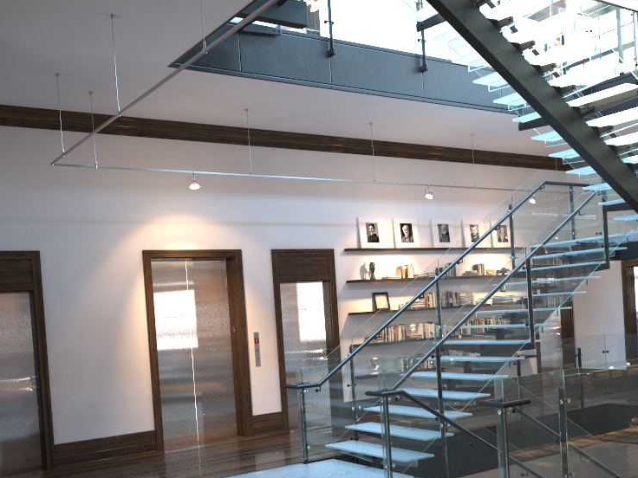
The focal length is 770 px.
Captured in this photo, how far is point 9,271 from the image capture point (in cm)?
939

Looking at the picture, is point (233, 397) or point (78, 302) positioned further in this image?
point (233, 397)

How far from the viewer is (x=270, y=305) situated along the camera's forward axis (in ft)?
37.1

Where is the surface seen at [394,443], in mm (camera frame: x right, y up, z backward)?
(746, -2014, -7382)

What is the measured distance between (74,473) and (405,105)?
20.6 feet

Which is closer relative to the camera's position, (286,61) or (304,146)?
(286,61)

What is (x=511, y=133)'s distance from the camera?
1256cm

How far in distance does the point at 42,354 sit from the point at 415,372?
4706 millimetres

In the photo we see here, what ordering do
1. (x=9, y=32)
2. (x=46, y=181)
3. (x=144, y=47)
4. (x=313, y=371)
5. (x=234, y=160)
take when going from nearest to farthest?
(x=9, y=32), (x=144, y=47), (x=313, y=371), (x=46, y=181), (x=234, y=160)

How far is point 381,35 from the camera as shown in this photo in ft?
32.8

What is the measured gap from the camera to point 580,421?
6.58m

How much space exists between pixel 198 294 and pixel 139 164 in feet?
6.44

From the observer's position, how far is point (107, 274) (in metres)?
10.0

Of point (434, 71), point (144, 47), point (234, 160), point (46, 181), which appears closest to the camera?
point (144, 47)

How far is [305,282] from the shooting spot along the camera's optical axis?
11909 millimetres

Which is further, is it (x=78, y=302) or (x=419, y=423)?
(x=78, y=302)

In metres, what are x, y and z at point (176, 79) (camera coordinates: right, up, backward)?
(-1.57, 1.74, -8.83)

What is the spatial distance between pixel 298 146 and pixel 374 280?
2363 millimetres

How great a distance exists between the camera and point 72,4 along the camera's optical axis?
672cm

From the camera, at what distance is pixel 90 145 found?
10143mm

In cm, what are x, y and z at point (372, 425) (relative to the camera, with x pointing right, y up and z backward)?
(63, -219, -885)

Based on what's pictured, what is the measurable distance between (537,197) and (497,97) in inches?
60.1

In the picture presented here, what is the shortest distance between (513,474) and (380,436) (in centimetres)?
276
